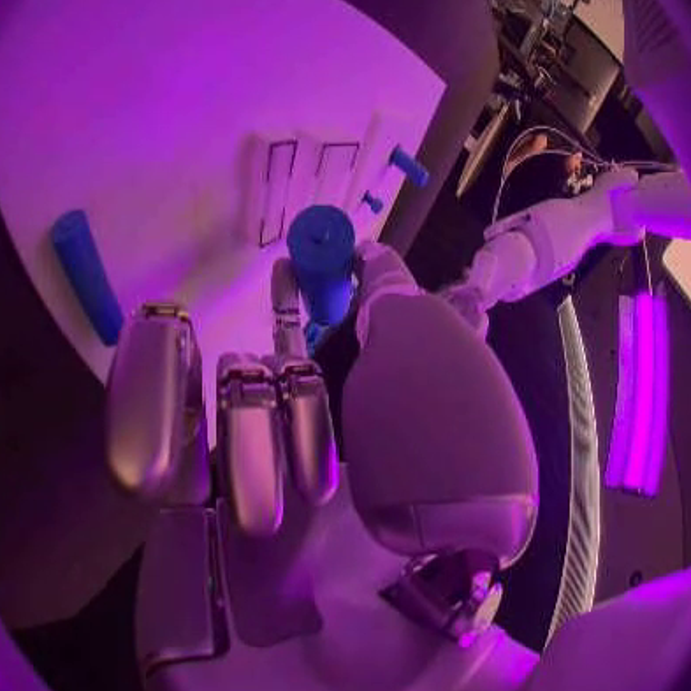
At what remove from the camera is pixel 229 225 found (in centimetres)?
12.0

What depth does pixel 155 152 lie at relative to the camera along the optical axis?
0.202ft

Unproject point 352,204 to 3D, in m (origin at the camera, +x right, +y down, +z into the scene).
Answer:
(0.008, -0.111, 0.217)

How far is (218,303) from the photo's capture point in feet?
0.498

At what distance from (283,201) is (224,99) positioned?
61 mm

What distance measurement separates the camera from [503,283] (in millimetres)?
324

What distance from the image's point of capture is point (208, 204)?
0.327 feet

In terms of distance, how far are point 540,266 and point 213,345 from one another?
46.9 centimetres

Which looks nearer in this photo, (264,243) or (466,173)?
(264,243)

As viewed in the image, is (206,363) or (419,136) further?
(419,136)

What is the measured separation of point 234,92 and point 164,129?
0.033m

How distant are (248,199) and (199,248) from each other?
3.6 centimetres

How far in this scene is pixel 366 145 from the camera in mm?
173

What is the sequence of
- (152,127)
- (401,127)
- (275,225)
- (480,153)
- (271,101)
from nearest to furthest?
(152,127)
(271,101)
(275,225)
(401,127)
(480,153)

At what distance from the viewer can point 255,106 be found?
0.278 feet

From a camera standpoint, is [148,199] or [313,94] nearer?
[148,199]

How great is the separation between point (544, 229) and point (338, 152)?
391 mm

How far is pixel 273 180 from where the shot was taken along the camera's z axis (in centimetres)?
11.0

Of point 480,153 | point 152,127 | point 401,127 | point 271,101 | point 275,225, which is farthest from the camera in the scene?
point 480,153

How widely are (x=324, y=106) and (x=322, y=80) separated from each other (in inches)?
0.60

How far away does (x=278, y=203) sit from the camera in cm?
12.5

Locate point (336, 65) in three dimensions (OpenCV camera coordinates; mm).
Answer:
(-4, -130, 100)

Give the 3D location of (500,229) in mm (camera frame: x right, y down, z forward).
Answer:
(271, -158, 342)
